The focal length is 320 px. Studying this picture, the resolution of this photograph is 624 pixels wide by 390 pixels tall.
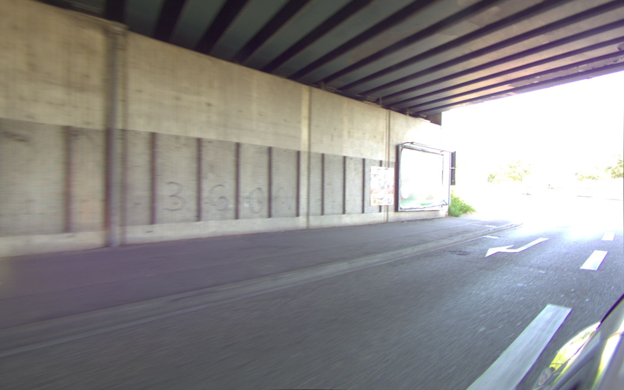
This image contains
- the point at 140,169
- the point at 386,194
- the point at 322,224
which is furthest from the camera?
the point at 386,194

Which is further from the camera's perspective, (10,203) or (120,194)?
(120,194)

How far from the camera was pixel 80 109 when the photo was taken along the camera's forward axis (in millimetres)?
6387

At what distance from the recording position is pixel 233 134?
8609mm

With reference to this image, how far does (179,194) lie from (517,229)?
12588 mm

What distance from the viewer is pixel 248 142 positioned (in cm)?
890

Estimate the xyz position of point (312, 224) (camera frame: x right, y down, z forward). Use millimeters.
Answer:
(148, 1044, 10487)

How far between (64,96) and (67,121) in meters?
0.46

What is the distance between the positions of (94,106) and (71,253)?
2819 millimetres

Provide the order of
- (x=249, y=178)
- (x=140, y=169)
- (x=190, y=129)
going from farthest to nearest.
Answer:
(x=249, y=178)
(x=190, y=129)
(x=140, y=169)

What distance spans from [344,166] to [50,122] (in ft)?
26.9

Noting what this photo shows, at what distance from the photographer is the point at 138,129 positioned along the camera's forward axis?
7106mm

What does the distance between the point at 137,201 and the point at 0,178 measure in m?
2.24

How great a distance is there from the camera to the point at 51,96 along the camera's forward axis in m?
6.11

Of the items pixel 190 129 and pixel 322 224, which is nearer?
pixel 190 129

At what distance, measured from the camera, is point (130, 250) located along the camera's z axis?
640cm

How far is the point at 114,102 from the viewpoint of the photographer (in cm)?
670

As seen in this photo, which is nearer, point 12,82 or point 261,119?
point 12,82

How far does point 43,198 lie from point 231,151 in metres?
4.02

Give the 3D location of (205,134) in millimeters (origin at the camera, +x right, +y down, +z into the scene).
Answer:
(-2568, -1376, 8098)

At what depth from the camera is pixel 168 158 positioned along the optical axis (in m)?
7.55

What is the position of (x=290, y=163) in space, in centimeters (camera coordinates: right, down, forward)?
(-54, -80, 984)

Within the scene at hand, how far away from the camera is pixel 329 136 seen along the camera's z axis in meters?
10.9
